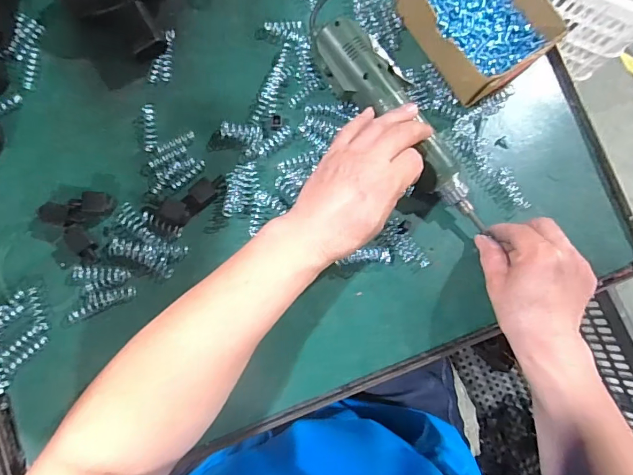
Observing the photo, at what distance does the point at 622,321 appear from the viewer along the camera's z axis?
836 millimetres

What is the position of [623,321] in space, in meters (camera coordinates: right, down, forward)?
(0.592, 0.164, 0.833)

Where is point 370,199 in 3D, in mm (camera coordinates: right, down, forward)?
(41, -29, 326)

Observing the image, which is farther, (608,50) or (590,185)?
(608,50)

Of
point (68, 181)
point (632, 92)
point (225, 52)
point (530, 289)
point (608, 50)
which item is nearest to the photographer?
point (530, 289)

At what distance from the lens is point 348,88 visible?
1.300ft

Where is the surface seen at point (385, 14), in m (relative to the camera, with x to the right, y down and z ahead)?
(0.071, -0.233, 0.449)

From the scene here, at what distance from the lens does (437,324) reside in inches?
15.81

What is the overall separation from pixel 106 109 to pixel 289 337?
279mm

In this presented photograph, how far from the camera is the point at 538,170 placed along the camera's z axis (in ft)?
1.50

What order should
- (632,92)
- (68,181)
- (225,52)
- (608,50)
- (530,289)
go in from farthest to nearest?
(632,92)
(608,50)
(225,52)
(68,181)
(530,289)

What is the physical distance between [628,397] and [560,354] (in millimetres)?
755

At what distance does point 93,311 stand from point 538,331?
0.38 m

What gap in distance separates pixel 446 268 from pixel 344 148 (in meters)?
0.16

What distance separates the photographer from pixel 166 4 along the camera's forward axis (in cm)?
42.0

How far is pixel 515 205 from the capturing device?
0.43m

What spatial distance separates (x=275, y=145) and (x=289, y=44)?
0.356 feet

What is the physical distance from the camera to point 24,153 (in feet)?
1.23

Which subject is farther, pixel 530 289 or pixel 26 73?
pixel 26 73

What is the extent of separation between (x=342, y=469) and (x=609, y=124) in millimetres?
1423

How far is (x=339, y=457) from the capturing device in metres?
0.35

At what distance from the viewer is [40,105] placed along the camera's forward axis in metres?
0.39

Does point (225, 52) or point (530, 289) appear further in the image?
point (225, 52)
